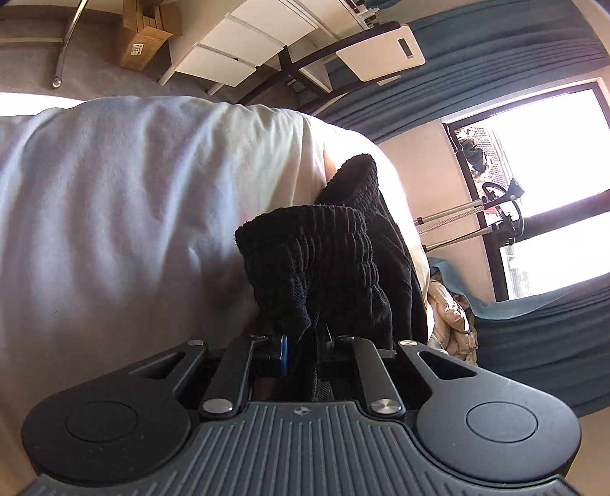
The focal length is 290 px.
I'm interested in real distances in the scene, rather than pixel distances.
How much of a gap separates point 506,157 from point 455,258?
80.9 centimetres

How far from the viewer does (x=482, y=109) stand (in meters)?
1.410

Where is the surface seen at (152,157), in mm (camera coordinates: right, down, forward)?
(-96, -64, 159)

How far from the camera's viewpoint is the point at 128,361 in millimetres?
135

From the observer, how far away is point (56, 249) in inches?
4.19

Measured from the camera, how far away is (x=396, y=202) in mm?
606

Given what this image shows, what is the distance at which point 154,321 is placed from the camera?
0.153 metres

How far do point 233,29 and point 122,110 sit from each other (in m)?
0.925

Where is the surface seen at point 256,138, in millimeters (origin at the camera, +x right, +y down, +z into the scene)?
(-41, -107, 244)

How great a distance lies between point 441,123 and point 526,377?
1841 millimetres

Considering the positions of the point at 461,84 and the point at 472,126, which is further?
the point at 472,126

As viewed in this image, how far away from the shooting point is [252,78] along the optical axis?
1.391 m

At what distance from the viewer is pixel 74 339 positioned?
0.356 feet

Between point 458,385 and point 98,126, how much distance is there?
214mm

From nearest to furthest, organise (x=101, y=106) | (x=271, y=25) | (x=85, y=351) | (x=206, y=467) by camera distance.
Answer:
(x=206, y=467) < (x=85, y=351) < (x=101, y=106) < (x=271, y=25)

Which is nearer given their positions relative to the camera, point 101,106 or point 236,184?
point 101,106

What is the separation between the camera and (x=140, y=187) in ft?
0.497

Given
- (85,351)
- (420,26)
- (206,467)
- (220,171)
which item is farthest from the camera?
(420,26)

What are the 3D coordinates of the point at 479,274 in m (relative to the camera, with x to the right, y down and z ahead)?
(1.156, 0.117, 1.593)

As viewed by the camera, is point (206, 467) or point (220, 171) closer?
point (206, 467)

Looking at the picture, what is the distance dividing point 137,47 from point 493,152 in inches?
81.89

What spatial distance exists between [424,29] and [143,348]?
2.105 m

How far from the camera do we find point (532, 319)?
133.9 centimetres
